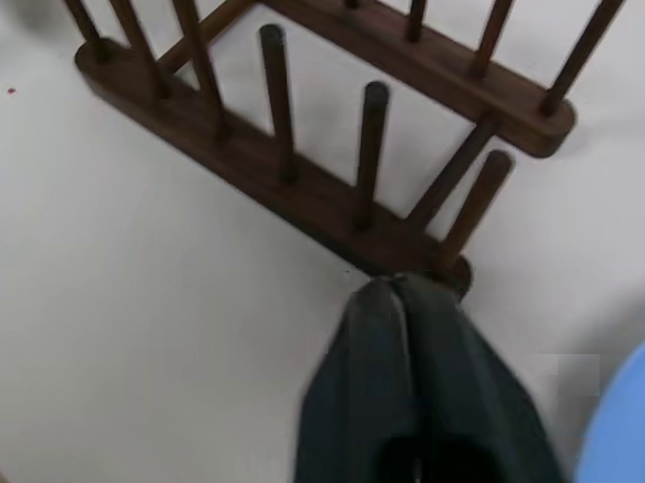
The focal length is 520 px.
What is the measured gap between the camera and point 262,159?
22.8 centimetres

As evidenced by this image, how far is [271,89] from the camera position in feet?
0.574

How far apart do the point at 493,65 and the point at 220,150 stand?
13.5 cm

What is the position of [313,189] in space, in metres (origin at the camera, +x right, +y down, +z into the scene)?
(-0.004, -0.022, 0.224)

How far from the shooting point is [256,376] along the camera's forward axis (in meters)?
0.209

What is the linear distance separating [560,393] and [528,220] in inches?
3.08

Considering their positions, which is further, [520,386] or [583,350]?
[583,350]

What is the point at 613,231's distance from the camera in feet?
0.764

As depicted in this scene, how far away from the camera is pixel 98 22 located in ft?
0.911

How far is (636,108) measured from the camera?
0.851ft

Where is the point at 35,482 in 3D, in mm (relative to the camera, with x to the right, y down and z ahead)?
(-108, 91, 196)

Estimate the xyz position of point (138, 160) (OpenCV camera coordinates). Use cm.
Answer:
(-8.7, -3.8, 24.8)

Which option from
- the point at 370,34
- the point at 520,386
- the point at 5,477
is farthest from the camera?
the point at 370,34

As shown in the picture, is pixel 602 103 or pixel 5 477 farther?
pixel 602 103

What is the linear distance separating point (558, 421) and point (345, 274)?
105mm

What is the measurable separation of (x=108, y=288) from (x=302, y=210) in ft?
0.294

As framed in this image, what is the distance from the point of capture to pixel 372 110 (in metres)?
0.149

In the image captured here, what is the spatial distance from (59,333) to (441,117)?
0.200 meters

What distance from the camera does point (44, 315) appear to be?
219 millimetres

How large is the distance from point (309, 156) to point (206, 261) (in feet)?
0.227

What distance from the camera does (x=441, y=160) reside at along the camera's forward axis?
0.811ft

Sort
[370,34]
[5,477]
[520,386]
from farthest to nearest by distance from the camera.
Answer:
1. [370,34]
2. [5,477]
3. [520,386]
